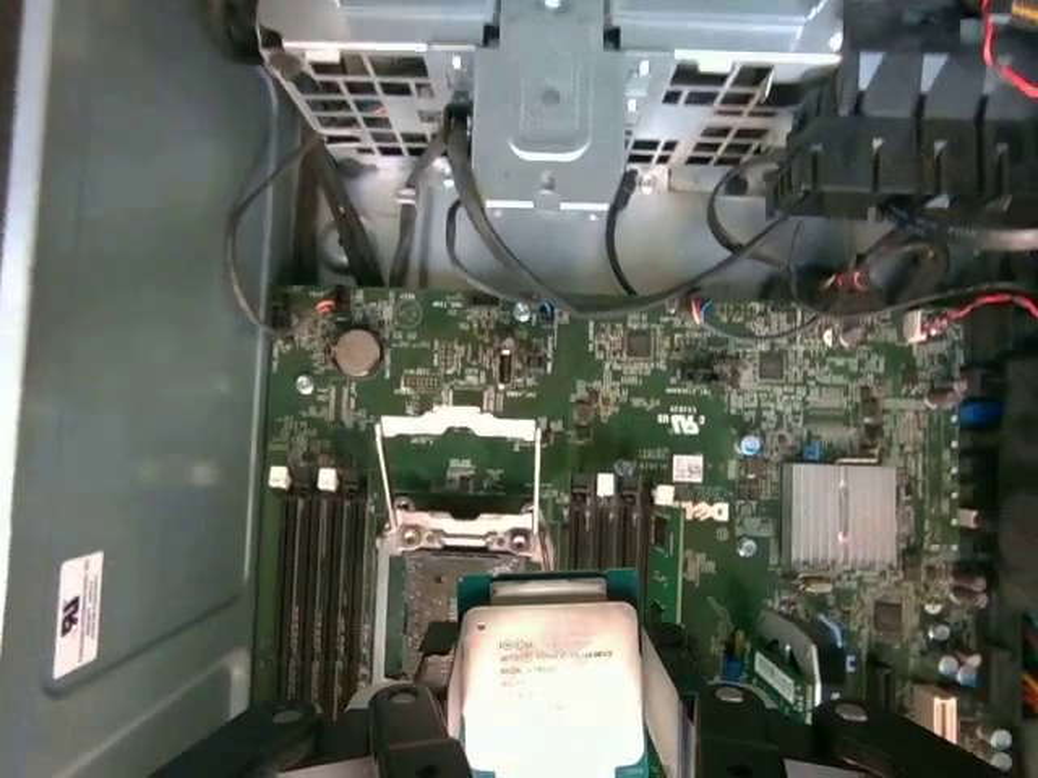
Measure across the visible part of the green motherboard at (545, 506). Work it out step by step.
Real size ≈ 30.0 cm
Edges: (263, 500), (956, 516)
Size in pixels = sqrt((956 - 263)^2 + (516 - 500)^2) = 693 px
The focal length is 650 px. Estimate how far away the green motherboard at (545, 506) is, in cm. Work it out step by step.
Distance from the camera = focal length * real size / size in pixels = 650 * 30.0 / 693 = 28.1 cm
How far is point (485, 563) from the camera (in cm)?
27.4
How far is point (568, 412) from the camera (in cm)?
28.1
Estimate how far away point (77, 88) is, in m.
0.153
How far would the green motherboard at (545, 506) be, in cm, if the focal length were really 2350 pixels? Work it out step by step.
Distance from the camera = focal length * real size / size in pixels = 2350 * 30.0 / 693 = 101.7 cm
